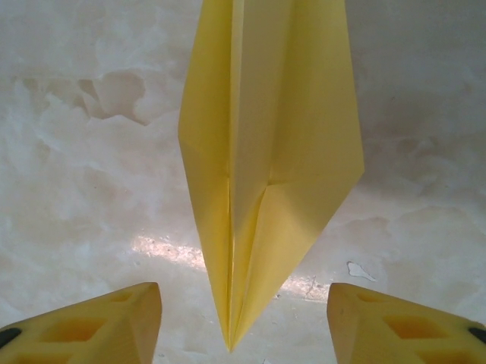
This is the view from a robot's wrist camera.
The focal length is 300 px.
how far do the fingers have to go forward to get to the yellow paper plane located at (294, 100)
Measure in cm. Reply in plain English.

Still 5.1cm.

To center the yellow paper plane located at (294, 100) on the gripper's axis, what sideways and vertical motion is required in cm? Reply in plain English.

Move 2.0cm to the right and 5.2cm up.

